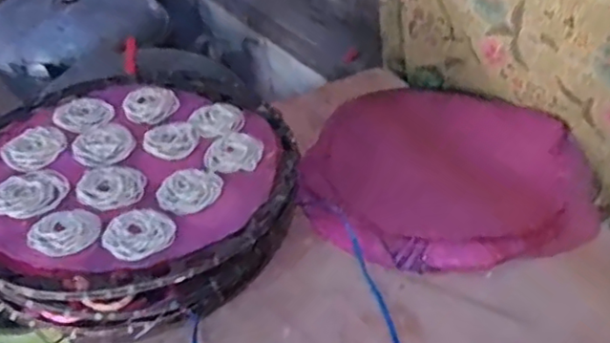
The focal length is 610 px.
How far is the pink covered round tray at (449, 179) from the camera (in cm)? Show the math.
Opposite edges: (298, 179), (595, 179)
Actual span: about 43.3 cm
Span in the image = 595 - 298 = 297 px
Depth = focal length * actual span / span in the image = 610 * 43.3 / 297 = 88.9 cm
